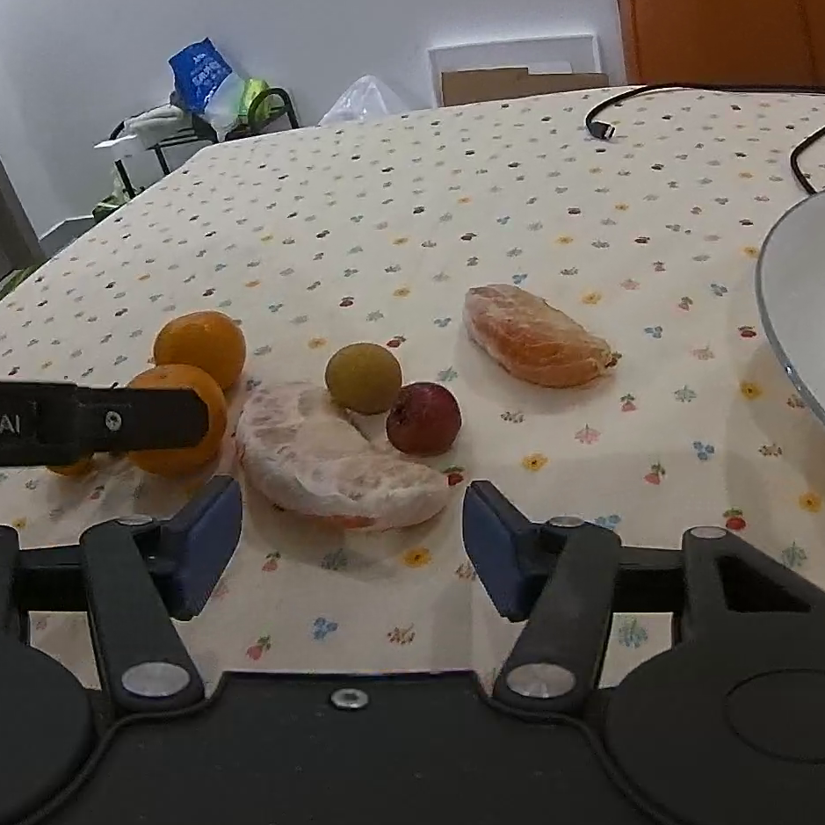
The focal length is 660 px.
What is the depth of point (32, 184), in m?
2.510
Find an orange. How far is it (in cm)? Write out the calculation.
Position in the image: (206, 338)
Edges: (162, 328), (244, 360)
Apparent span = √((244 − 162)² + (360 − 328)²) = 88 px
True span ≈ 3.6 cm
Depth = focal length × true span / apparent span = 660 × 3.6 / 88 = 27.0 cm
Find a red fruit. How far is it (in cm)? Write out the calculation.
Position in the image: (421, 422)
Edges: (387, 419), (460, 419)
Apparent span = 460 − 387 = 73 px
True span ≈ 2.3 cm
Depth = focal length × true span / apparent span = 660 × 2.3 / 73 = 20.8 cm
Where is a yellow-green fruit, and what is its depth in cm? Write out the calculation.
Position in the image: (363, 374)
Edges: (347, 408), (379, 345)
Apparent span = √((379 − 347)² + (408 − 345)²) = 71 px
True span ≈ 2.4 cm
Depth = focal length × true span / apparent span = 660 × 2.4 / 71 = 22.3 cm
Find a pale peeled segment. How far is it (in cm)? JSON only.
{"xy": [299, 450], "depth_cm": 19.9}
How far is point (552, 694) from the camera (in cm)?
5.4
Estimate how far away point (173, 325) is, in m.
0.254
